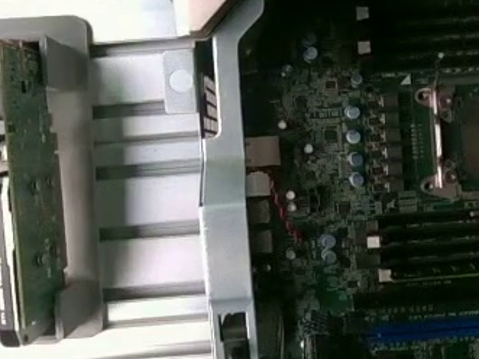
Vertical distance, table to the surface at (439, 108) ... 2.0 centimeters
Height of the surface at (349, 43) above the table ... 1.9 centimeters
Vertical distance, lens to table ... 36.9 centimeters
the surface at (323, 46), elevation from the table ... 1.8 centimeters
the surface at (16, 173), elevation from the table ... 7.8 centimeters
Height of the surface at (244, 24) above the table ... 15.2 centimeters
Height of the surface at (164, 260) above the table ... 0.0 centimeters
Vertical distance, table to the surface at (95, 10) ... 0.0 centimeters
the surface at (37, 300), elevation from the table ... 6.2 centimeters
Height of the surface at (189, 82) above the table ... 15.1 centimeters
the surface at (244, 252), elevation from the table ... 16.7 centimeters
